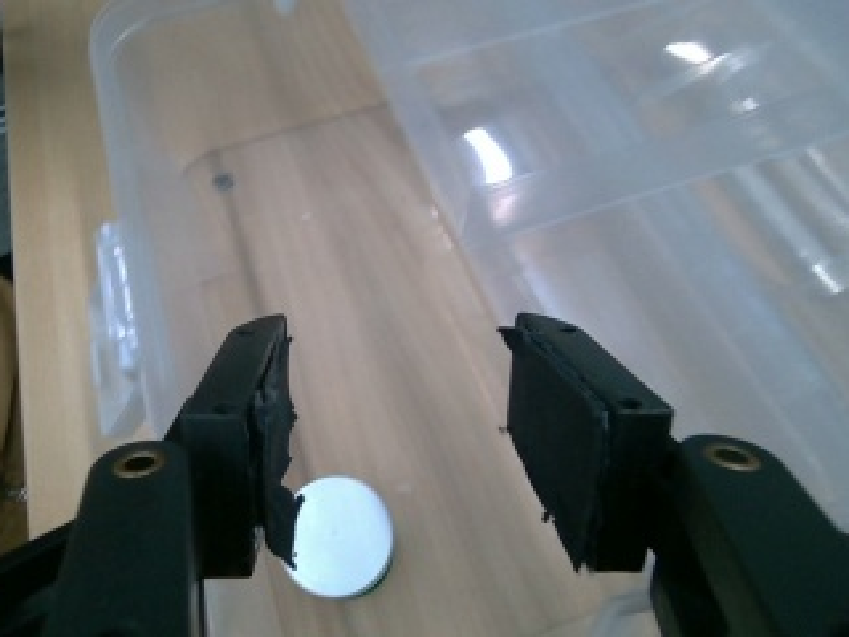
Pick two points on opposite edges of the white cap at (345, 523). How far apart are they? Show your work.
Real span ≈ 3.9 cm
Edge pixels: (333, 595), (354, 478)
Span in pixels = √((354 - 333)² + (595 - 478)²) = 119 px
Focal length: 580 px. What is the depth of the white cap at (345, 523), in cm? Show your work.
Distance = focal length · real span / span in pixels = 580 · 3.9 / 119 = 19.0 cm
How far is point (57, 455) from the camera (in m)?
0.28
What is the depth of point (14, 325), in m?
0.32
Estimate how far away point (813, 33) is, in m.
0.39
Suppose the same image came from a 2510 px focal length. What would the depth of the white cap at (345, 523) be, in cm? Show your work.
Distance = focal length · real span / span in pixels = 2510 · 3.9 / 119 = 82.3 cm
